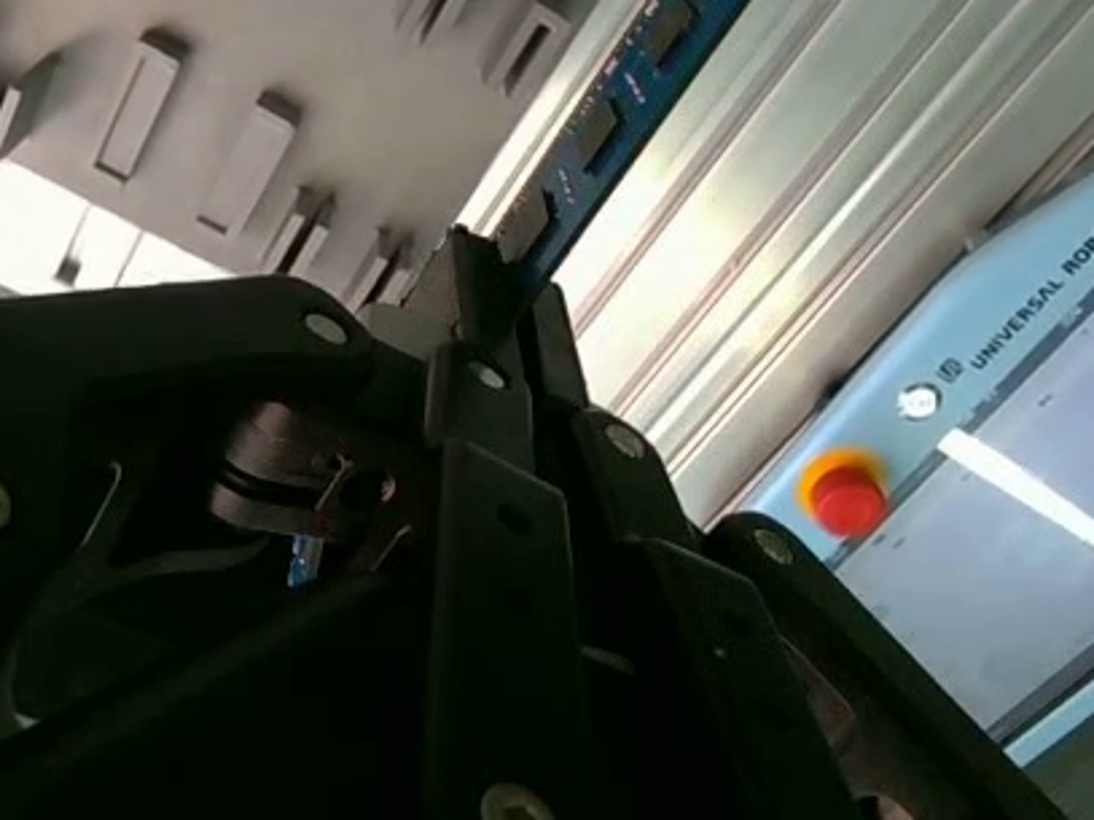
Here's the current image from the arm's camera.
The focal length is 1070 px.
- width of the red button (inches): 1
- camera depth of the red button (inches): 17
